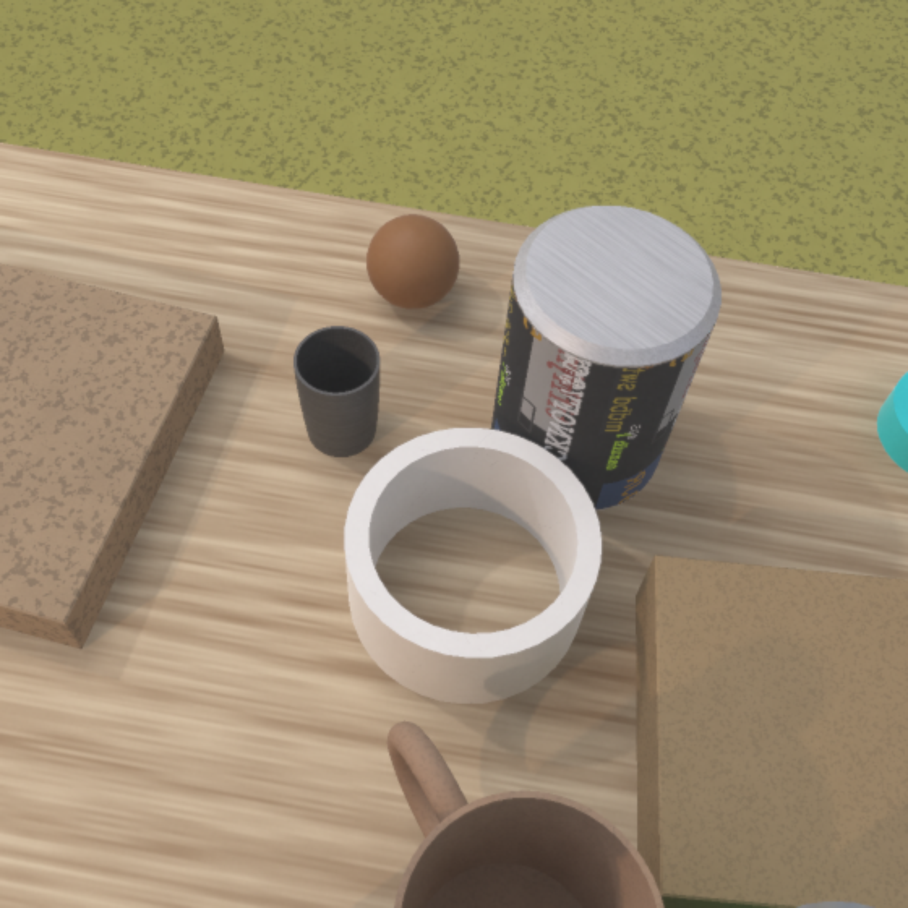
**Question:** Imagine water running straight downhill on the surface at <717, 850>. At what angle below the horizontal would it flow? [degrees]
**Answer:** 0°

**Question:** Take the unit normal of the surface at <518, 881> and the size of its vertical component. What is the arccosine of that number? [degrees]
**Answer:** 0°

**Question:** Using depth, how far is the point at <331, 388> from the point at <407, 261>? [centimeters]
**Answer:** 6.5cm

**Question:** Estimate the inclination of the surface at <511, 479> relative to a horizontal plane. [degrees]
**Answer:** 90°

